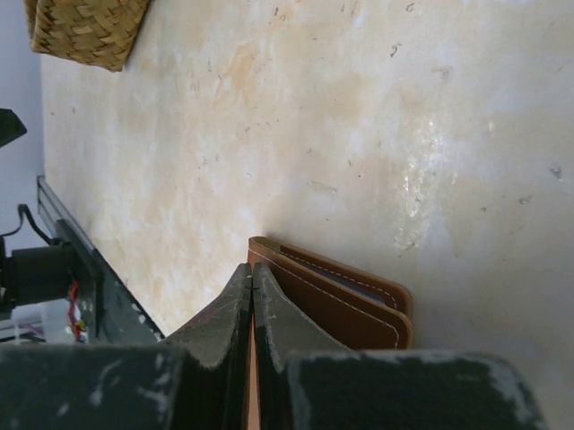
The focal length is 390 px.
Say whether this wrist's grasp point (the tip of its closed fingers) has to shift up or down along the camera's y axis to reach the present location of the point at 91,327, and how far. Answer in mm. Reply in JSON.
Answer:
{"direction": "down", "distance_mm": 98}

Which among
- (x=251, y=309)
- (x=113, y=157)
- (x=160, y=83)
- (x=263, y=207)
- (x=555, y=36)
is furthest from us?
(x=113, y=157)

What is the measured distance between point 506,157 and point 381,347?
0.059 metres

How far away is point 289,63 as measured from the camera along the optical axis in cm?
14.9

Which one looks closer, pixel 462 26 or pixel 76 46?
pixel 462 26

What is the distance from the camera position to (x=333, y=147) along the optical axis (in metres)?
0.136

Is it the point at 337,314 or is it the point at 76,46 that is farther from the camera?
the point at 76,46

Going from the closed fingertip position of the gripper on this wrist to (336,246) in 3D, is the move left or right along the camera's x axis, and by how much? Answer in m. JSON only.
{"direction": "right", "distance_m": 0.030}

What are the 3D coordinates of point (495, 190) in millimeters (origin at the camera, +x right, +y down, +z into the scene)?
(51, -6, 97)

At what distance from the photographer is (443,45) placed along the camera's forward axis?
10.4 cm

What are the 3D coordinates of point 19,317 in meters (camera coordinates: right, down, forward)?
(-0.504, 0.194, 0.695)

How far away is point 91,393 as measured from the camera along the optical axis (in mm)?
30

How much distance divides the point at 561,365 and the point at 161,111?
231 mm

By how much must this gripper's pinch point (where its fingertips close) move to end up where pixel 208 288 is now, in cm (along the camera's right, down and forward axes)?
(-3.1, 1.9, 6.4)

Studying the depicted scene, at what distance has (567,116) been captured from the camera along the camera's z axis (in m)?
0.085

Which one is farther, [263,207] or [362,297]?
[263,207]

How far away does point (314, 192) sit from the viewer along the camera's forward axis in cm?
14.4

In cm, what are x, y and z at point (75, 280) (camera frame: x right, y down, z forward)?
(-23.5, 7.3, 41.6)

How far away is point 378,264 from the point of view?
12.5 centimetres

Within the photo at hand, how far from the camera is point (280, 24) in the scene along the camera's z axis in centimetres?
15.1

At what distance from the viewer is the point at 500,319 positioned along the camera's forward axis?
9.8 cm

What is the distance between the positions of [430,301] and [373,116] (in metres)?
0.058

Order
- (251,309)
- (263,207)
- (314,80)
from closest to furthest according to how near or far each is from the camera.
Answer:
(251,309) → (314,80) → (263,207)

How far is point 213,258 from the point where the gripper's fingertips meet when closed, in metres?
0.063

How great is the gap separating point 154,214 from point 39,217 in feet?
1.698

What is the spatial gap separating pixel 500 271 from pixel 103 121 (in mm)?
338

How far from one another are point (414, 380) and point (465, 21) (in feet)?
0.320
